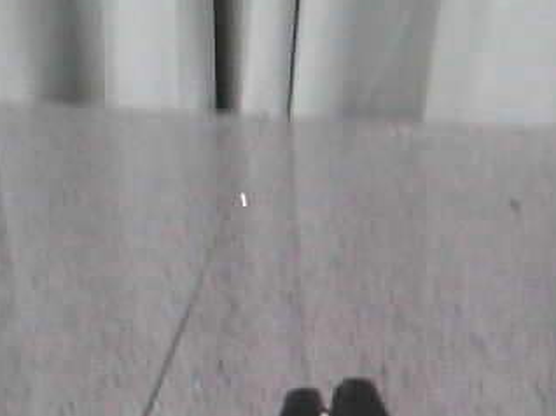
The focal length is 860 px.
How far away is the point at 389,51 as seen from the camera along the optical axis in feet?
2.29

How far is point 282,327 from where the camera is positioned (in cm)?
36.3

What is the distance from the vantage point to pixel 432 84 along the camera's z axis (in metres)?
0.70

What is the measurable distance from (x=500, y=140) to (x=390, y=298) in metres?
0.29

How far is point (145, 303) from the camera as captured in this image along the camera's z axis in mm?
384

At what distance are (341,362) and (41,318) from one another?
0.13 meters

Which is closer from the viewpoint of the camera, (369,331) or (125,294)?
(369,331)

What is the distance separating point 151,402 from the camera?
0.31m

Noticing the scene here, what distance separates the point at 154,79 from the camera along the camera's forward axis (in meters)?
0.70

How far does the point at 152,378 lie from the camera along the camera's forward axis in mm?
326

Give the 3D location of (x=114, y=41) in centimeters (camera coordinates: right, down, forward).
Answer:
(-13.0, -13.3, 69.8)

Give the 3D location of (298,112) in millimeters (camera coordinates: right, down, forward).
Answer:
(16, -78, 700)

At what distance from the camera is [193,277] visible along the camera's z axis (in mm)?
410

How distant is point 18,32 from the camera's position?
2.296 feet

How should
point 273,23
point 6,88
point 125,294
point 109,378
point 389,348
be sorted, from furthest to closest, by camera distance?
point 6,88, point 273,23, point 125,294, point 389,348, point 109,378

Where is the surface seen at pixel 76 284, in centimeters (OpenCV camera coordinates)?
(-9.3, 3.5, 40.2)

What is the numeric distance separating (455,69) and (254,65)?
16.3cm

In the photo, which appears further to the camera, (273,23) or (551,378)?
(273,23)

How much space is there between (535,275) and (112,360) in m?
0.21

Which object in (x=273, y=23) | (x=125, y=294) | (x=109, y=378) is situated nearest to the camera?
(x=109, y=378)

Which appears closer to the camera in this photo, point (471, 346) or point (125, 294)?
point (471, 346)

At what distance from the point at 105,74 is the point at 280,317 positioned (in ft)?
1.31
